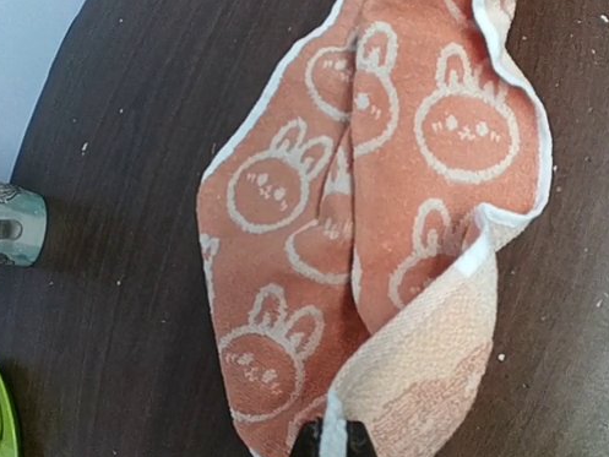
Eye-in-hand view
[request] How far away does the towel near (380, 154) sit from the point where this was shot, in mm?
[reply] 182 millimetres
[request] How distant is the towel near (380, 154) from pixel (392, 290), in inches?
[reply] 2.4 inches
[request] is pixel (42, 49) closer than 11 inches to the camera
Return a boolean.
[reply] False
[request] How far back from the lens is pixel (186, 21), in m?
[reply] 0.299 metres
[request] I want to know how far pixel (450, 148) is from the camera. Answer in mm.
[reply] 174 millimetres
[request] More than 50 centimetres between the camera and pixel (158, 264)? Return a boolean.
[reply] False
